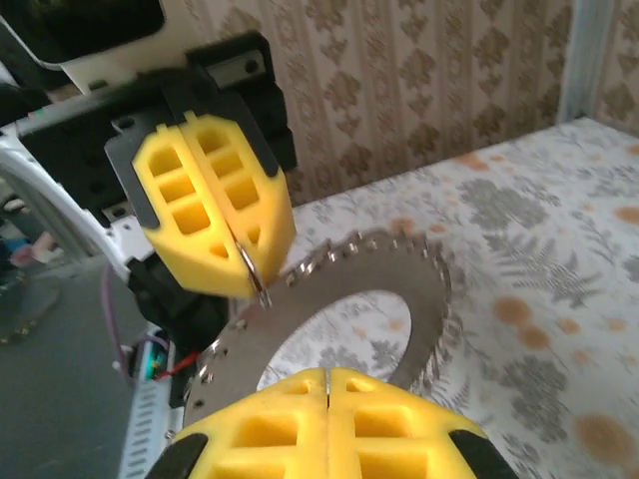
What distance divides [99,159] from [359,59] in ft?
1.97

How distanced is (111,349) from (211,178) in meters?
0.51

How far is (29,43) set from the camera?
11.0cm

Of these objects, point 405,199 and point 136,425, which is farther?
point 405,199

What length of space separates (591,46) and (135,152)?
86.9cm

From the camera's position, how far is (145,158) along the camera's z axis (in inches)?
5.18

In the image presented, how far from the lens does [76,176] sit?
0.505 feet

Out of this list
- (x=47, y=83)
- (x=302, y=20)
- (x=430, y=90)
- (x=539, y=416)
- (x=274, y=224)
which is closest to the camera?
(x=274, y=224)

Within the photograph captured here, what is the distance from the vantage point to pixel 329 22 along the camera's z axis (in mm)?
624

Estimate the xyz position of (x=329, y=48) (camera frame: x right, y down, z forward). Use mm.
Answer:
(13, -318, 646)

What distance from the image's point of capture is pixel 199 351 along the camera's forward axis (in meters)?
0.48

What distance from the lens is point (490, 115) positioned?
30.56 inches

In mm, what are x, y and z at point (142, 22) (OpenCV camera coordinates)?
(-57, -68, 122)

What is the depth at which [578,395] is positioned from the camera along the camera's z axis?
0.35m

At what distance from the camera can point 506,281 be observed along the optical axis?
47.4 centimetres

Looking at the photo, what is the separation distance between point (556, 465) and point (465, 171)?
1.586 feet

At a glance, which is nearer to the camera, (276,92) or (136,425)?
(276,92)
